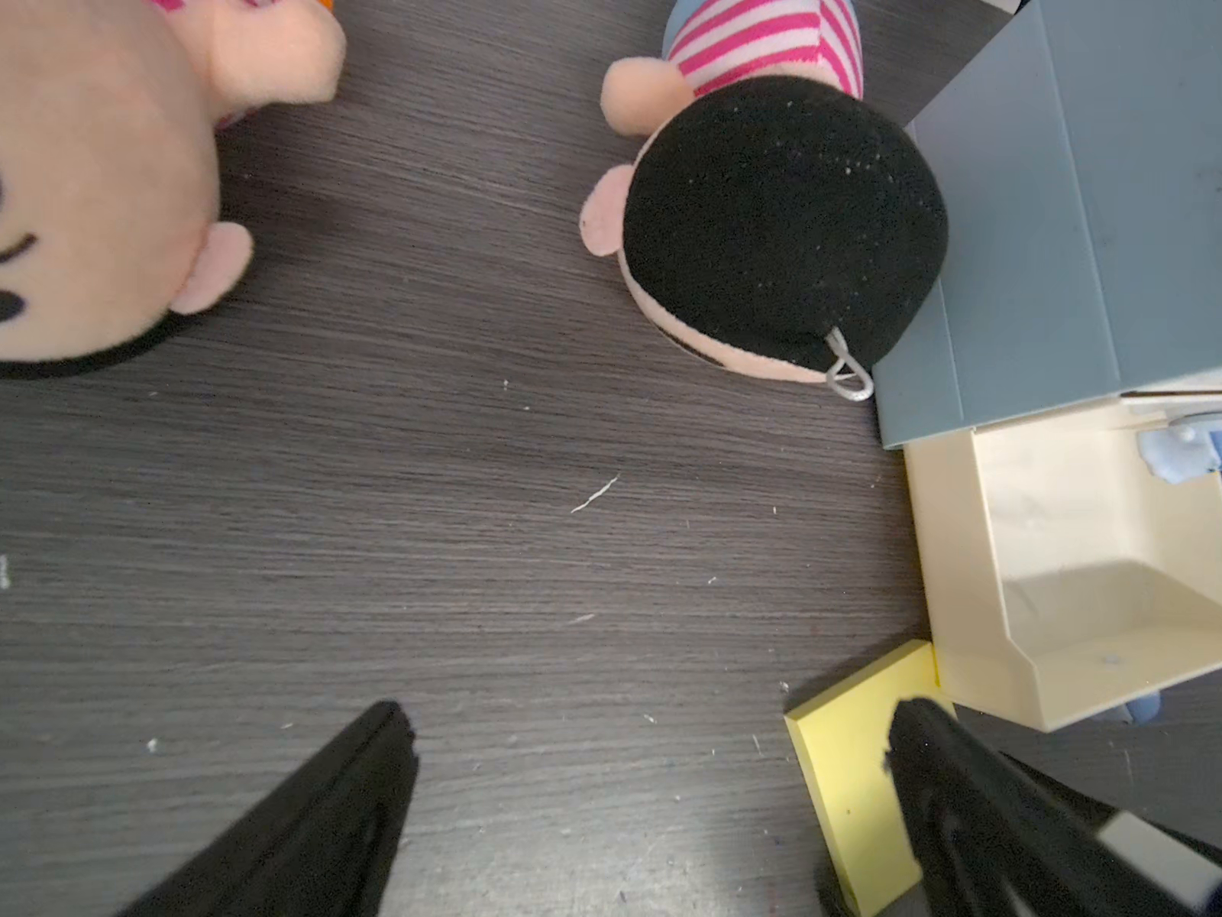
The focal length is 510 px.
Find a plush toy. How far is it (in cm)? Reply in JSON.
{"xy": [769, 221], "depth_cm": 15.0}
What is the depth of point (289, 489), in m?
0.182
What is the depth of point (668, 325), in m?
0.179
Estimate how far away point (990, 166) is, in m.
0.193
